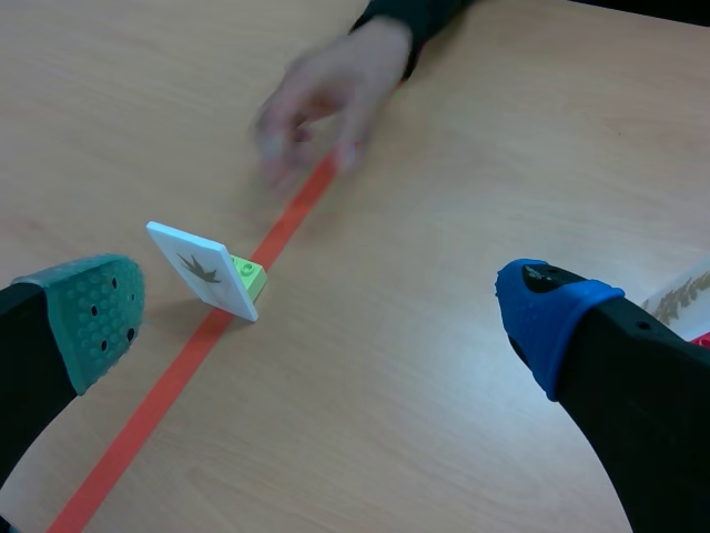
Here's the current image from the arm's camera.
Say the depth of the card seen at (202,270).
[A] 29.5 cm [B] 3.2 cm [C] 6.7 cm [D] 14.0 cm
[A]

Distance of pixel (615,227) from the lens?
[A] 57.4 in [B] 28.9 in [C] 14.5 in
[C]

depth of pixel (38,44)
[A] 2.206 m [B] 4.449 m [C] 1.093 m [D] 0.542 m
[D]

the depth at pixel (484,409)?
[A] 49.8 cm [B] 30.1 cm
[B]

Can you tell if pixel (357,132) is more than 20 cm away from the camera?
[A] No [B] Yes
[B]

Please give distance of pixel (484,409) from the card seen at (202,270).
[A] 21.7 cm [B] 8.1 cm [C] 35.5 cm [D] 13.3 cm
[A]

